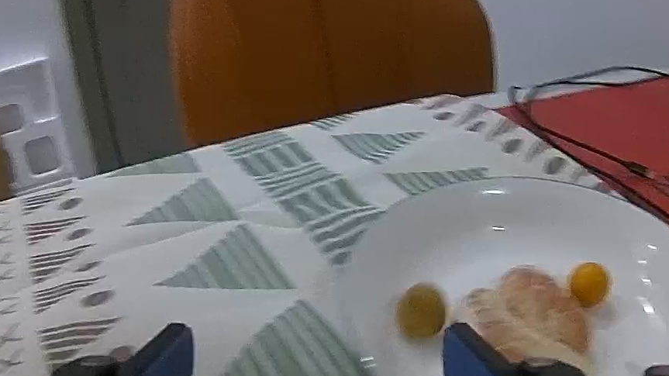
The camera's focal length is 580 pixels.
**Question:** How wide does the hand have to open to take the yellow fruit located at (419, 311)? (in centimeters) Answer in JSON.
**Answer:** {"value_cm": 2.5}

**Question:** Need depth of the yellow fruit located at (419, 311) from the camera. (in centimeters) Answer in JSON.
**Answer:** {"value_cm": 27.0}

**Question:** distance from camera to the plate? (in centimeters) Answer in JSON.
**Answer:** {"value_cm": 33.6}

